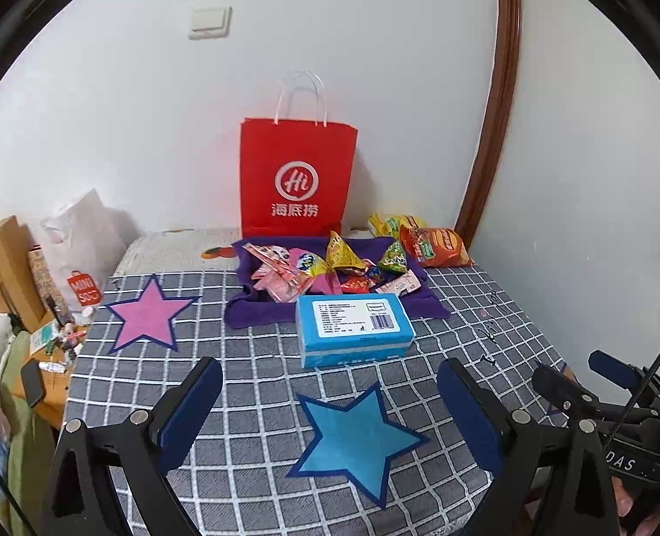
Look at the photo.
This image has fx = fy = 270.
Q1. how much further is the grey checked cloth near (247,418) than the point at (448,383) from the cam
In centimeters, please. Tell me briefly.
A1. The grey checked cloth near (247,418) sits 17.6 cm further back.

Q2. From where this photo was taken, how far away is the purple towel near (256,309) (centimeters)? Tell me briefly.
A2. The purple towel near (256,309) sits about 38.8 cm away.

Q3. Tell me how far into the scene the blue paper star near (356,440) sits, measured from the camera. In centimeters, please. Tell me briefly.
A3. The camera is 26.8 cm from the blue paper star near (356,440).

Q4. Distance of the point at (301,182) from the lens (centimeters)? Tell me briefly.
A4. It's about 51.9 cm away.

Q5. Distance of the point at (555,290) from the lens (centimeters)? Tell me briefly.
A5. Depth: 53.0 cm.

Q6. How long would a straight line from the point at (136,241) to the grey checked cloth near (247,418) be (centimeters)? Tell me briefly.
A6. Roughly 53.4 cm.

